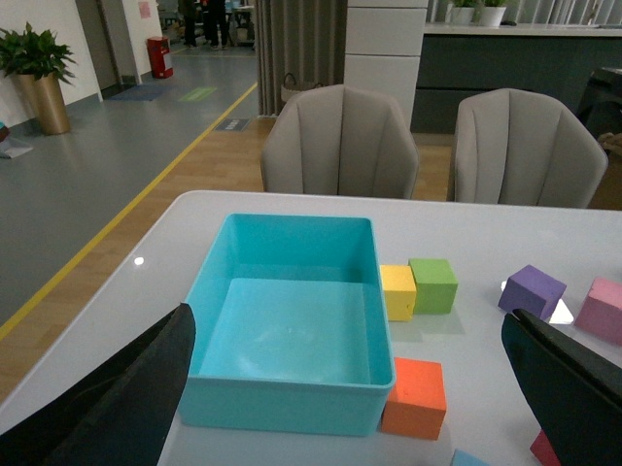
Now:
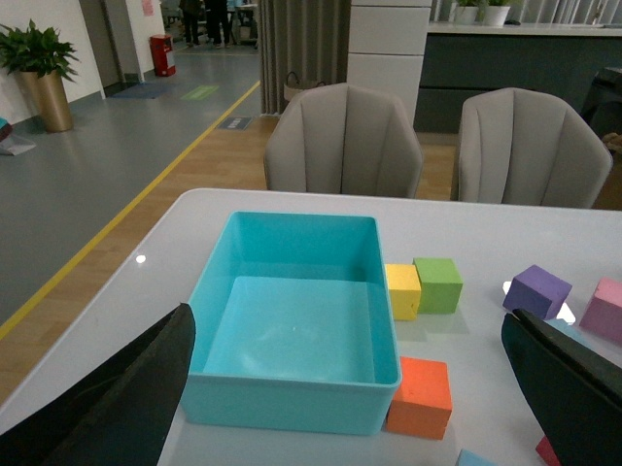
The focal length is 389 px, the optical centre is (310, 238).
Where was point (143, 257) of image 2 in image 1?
[140, 259]
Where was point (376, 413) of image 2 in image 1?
[371, 413]
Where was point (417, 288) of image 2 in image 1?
[412, 289]
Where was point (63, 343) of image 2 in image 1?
[59, 346]
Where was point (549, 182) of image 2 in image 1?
[545, 182]
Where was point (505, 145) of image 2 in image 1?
[501, 145]
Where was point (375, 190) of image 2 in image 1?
[372, 191]
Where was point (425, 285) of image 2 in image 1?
[420, 286]
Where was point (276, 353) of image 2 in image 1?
[272, 355]
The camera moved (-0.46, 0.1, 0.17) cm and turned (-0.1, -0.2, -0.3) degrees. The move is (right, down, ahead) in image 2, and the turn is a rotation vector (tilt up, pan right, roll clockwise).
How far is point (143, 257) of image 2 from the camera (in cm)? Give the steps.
Match in image 1: (140, 259)
Lens distortion: small
With the camera's turn undone = (140, 259) rotated by (0.1, 0.2, 0.3) degrees = (142, 257)
Disparity in x = 142 - 143 = -1 px, too small to triangulate
Depth: about 71.3 cm
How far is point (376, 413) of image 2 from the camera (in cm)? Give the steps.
Match in image 1: (371, 413)
Lens distortion: small
With the camera's turn undone = (371, 413) rotated by (0.1, 0.2, 0.3) degrees = (371, 413)
Disparity in x = 371 - 376 = -5 px, too small to triangulate
Depth: about 38.6 cm
